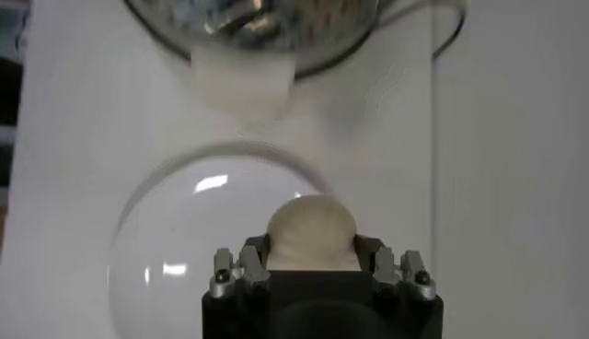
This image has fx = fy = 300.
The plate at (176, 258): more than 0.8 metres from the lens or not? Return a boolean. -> False
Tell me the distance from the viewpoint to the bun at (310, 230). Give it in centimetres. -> 22.5 centimetres
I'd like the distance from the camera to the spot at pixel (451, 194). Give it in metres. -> 0.493 metres
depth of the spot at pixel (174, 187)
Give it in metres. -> 0.393 metres
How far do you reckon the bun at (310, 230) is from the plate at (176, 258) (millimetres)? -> 259 millimetres
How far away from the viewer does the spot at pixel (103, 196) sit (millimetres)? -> 397 millimetres
